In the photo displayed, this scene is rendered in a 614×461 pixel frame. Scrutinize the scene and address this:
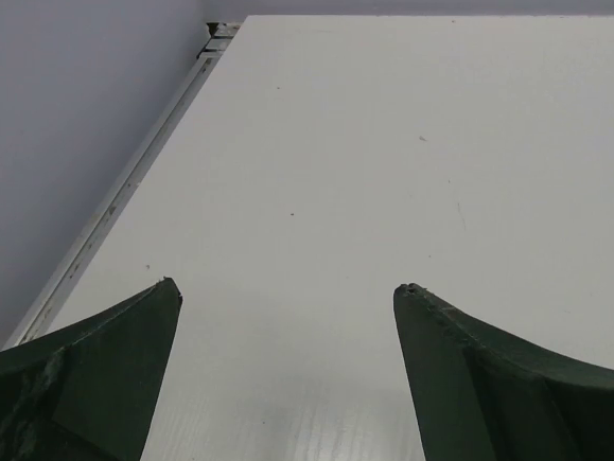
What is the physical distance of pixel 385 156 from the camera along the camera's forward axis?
0.336m

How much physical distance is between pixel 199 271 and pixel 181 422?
3.92 inches

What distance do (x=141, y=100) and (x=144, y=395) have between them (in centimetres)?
36.9

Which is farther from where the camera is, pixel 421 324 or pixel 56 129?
pixel 56 129

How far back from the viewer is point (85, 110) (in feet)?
1.173

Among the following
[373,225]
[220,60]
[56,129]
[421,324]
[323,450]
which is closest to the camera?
[421,324]

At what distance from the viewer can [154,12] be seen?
43.0cm

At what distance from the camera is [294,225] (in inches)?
11.96

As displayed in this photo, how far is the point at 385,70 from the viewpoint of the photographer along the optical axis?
0.408 m

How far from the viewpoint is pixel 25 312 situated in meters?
0.318

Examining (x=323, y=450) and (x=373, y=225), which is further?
(x=373, y=225)

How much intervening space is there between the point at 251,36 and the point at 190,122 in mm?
152

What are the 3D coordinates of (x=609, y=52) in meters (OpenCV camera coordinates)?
(0.276, -0.162, 0.386)

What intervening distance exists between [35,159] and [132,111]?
12.3cm

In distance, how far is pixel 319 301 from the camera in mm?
264

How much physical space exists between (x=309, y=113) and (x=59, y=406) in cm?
33.3

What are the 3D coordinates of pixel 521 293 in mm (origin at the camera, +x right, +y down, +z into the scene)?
(130, 38, 253)

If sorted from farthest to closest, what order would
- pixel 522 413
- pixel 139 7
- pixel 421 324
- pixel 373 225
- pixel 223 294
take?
pixel 139 7, pixel 373 225, pixel 223 294, pixel 421 324, pixel 522 413

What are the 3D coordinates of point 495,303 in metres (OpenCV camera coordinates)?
(0.114, 0.044, 0.251)

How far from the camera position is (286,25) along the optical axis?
1.575 ft

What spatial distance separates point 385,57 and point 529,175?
0.193m

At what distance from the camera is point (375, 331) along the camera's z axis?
0.248 metres

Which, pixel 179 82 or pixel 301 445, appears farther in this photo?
pixel 179 82
